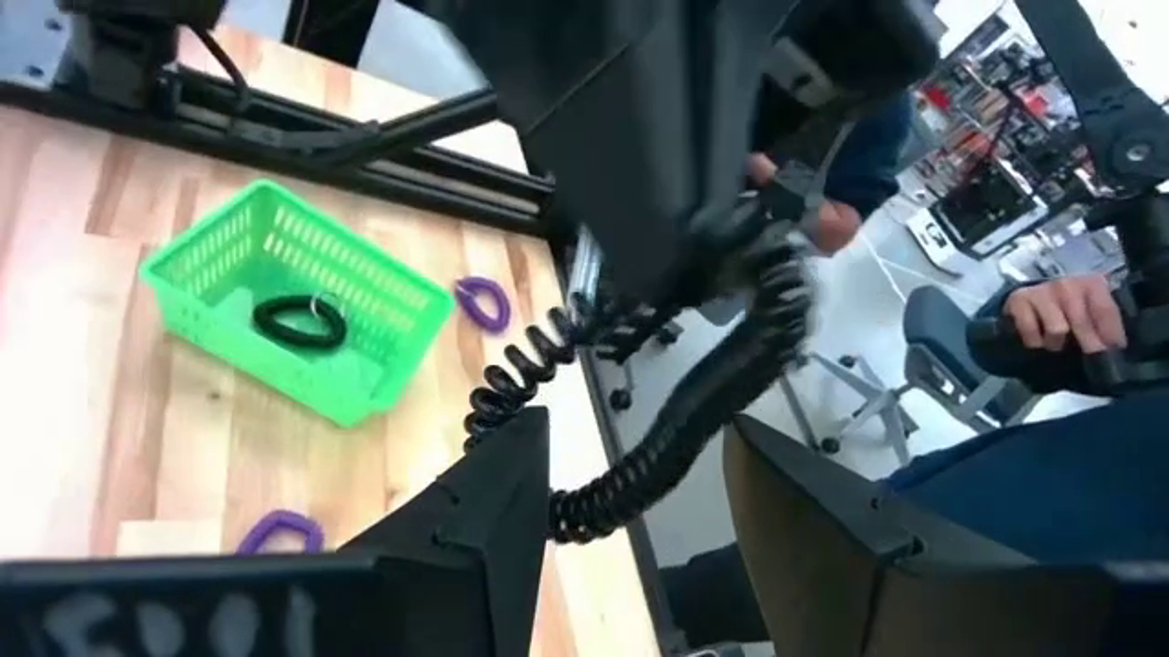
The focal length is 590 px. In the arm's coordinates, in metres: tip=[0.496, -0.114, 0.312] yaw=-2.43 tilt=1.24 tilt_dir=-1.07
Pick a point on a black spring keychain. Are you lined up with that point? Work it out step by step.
Black spring keychain: pixel (322, 309)
Going straight down, the gripper lands at: (644, 437)
Offset right in the image ~ -0.079 m
Offset up in the image ~ 0.247 m
Image right, in the arm's axes = (cos(yaw), sin(yaw)) = (cos(-2.43), sin(-2.43)) = (-0.757, -0.653)
Image up, in the arm's axes = (-sin(yaw), cos(yaw)) = (0.653, -0.757)
Move = offset right * image right + offset up * image up = -0.079 * (-0.757, -0.653) + 0.247 * (0.653, -0.757) = (0.221, -0.135) m
New position = tip + move = (0.496, -0.114) + (0.221, -0.135) = (0.717, -0.249) m
Length of the move = sqrt(0.221**2 + (-0.135)**2) = 0.259 m
Lined up (within 0.02 m)? 0.259 >= 0.02, so no
